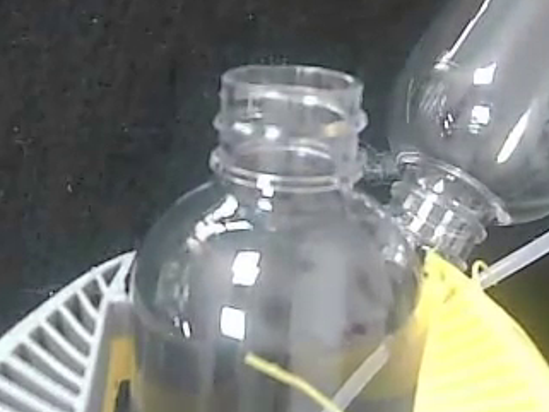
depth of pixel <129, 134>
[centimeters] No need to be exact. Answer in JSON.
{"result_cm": 18}
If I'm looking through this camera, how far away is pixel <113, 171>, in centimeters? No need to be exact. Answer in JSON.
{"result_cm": 18}
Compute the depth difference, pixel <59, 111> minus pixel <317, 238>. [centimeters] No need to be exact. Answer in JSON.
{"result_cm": 7}
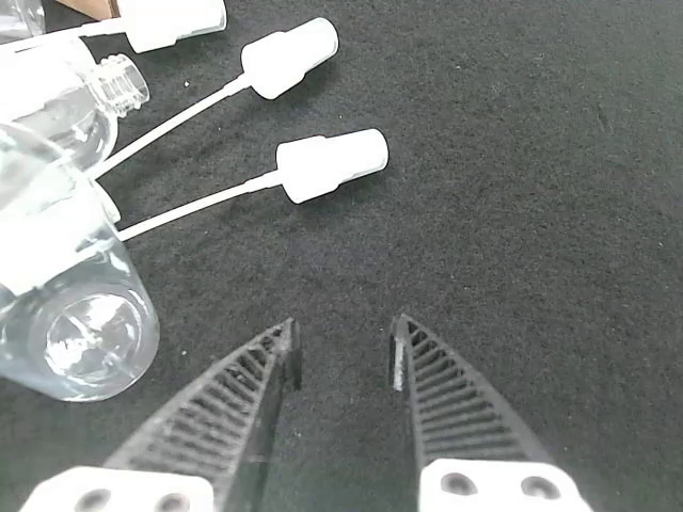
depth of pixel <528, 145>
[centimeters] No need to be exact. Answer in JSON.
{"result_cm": 22}
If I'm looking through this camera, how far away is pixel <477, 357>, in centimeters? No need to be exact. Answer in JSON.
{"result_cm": 18}
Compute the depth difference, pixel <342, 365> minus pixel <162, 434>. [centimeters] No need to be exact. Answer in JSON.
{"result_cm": 8}
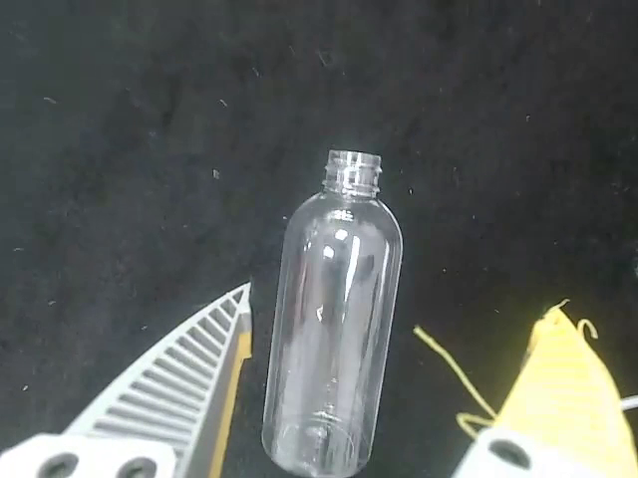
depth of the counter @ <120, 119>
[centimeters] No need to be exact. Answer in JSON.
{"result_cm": 18}
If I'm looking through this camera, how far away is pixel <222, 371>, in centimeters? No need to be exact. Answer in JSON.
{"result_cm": 10}
